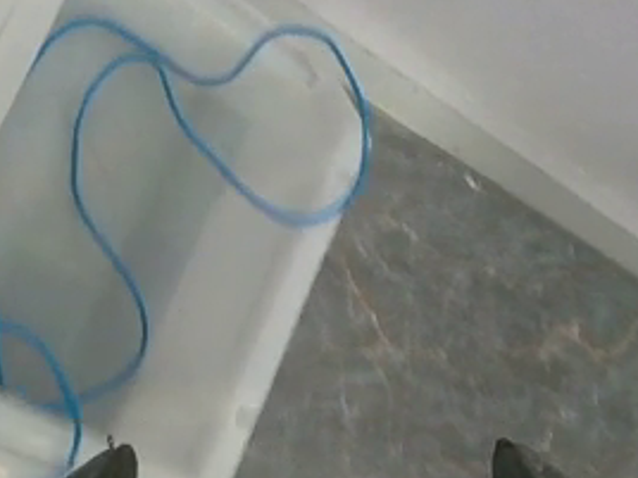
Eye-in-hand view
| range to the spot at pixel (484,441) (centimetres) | 46.5 |
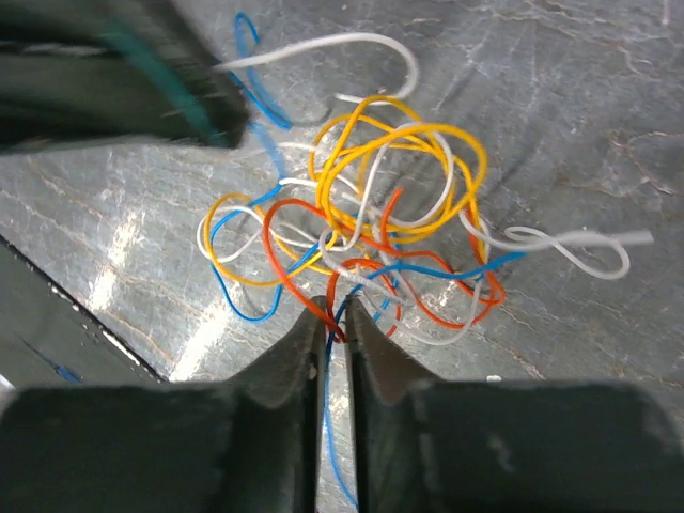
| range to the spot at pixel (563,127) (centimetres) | 14.8 |
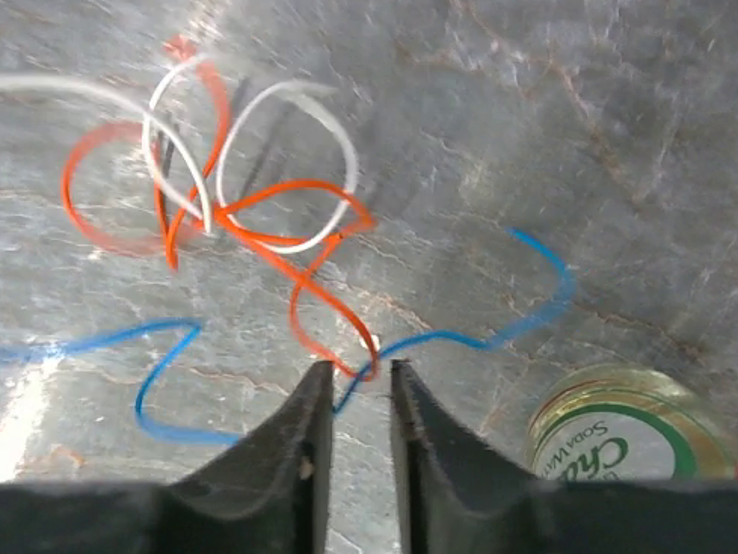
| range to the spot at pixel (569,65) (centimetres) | 17.2 |
